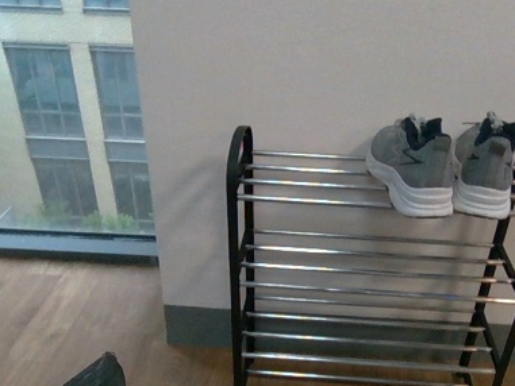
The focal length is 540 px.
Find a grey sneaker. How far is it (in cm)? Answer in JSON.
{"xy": [412, 157], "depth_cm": 73.5}
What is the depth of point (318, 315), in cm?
114.1
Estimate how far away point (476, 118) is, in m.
0.85
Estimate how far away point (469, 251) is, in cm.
103.4
